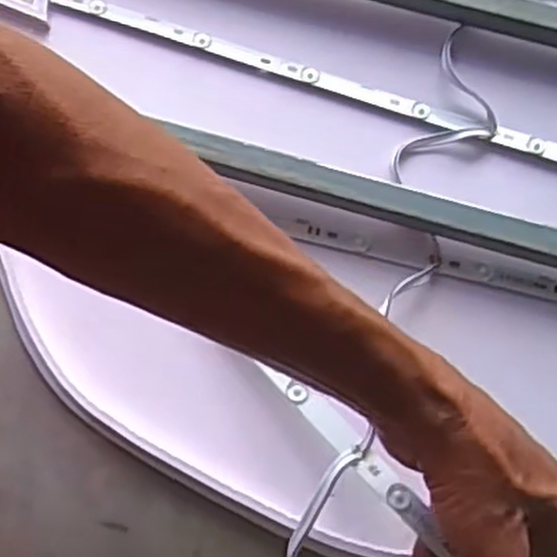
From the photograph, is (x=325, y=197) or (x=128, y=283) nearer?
(x=128, y=283)

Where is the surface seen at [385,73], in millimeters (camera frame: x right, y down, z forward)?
(71, -136, 497)

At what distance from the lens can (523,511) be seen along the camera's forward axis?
34.2cm

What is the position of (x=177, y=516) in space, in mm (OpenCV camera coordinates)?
(-58, 134, 450)

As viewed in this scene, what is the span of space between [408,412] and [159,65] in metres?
0.296

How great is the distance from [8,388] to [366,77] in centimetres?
29.9

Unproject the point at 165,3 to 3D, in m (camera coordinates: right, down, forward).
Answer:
(-0.078, -0.190, 0.506)

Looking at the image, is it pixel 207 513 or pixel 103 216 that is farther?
pixel 207 513

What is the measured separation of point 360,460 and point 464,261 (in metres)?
0.138

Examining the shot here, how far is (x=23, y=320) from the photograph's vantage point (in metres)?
0.460

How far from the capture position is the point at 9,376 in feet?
1.524

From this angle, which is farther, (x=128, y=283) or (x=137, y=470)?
(x=137, y=470)

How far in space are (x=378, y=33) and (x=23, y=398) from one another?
0.324 m

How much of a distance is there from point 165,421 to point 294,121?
0.676 feet

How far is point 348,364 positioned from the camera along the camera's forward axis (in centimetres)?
32.7

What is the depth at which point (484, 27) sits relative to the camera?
0.496 metres

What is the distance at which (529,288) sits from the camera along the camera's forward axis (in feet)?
1.558

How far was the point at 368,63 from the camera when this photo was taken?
498 mm

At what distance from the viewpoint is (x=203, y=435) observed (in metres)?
0.452

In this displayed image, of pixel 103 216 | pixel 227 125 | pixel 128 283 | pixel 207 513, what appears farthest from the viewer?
pixel 227 125

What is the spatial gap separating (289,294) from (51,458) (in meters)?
0.225

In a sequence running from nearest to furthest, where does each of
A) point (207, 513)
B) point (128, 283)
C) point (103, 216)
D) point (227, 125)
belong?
1. point (103, 216)
2. point (128, 283)
3. point (207, 513)
4. point (227, 125)

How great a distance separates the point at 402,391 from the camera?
32.9 cm
